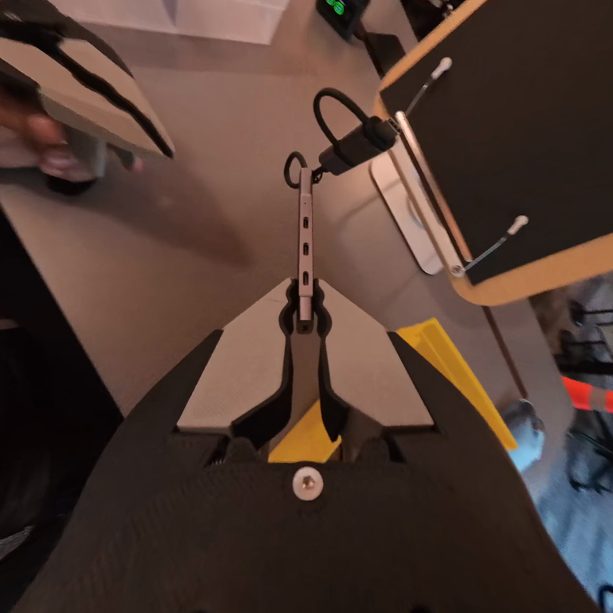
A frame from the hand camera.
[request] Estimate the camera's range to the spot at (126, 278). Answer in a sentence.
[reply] The camera is separated from the spot at (126, 278) by 0.260 meters.
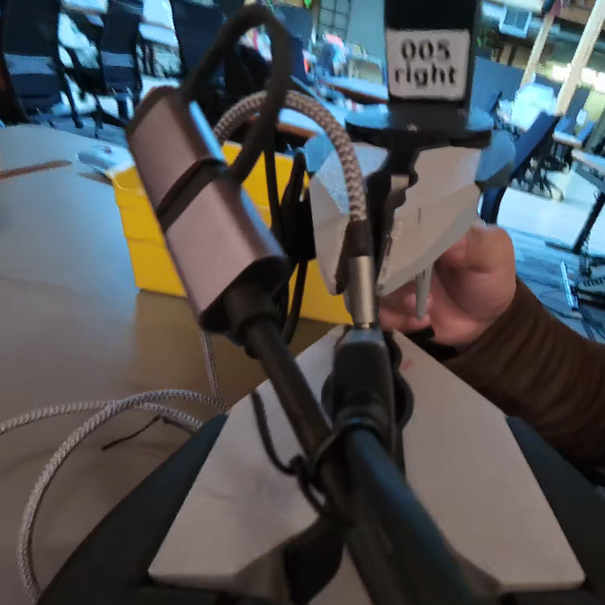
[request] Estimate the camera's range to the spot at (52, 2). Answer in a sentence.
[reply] The camera is separated from the spot at (52, 2) by 2.691 meters.
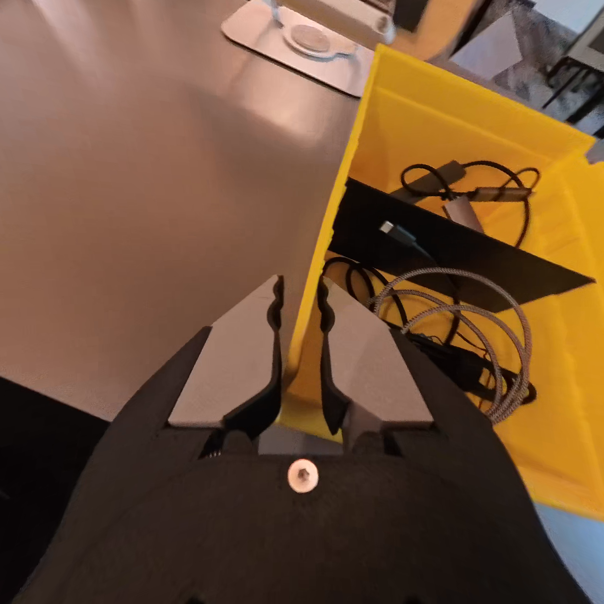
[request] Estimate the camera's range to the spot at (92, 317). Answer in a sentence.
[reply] The camera is separated from the spot at (92, 317) by 0.172 meters.
